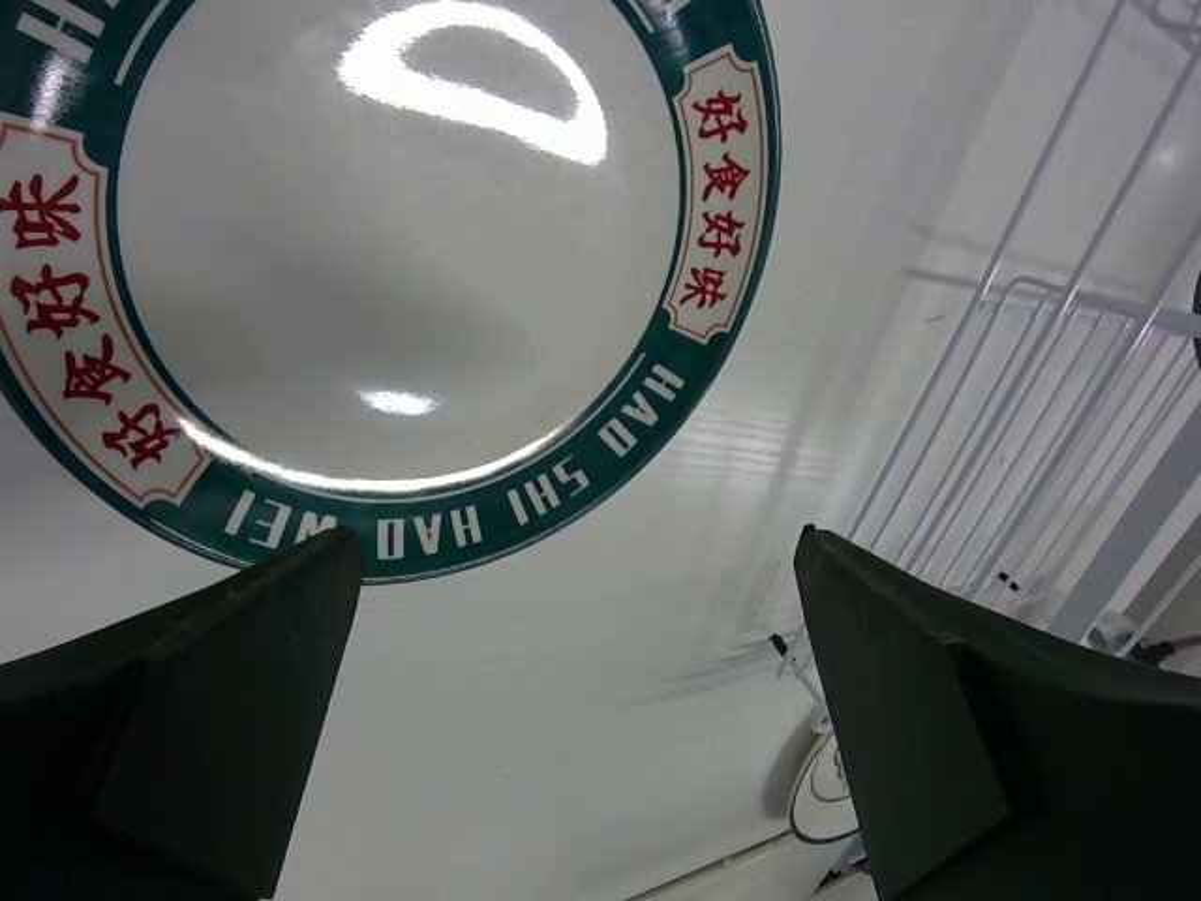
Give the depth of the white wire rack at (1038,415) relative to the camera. It's 15.9in away.
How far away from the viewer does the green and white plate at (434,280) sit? It's about 6.9in away.
